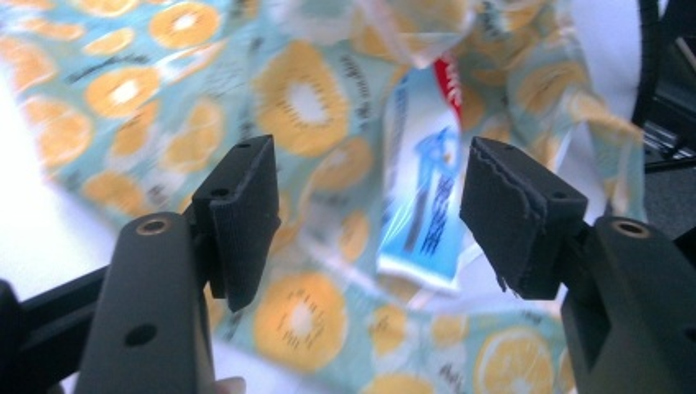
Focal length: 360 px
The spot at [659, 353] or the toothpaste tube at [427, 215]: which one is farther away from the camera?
The toothpaste tube at [427, 215]

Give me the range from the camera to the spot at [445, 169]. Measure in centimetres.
About 20.5 centimeters

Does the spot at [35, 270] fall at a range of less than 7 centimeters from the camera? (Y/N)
N

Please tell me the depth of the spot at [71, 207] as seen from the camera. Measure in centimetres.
About 19.5 centimeters

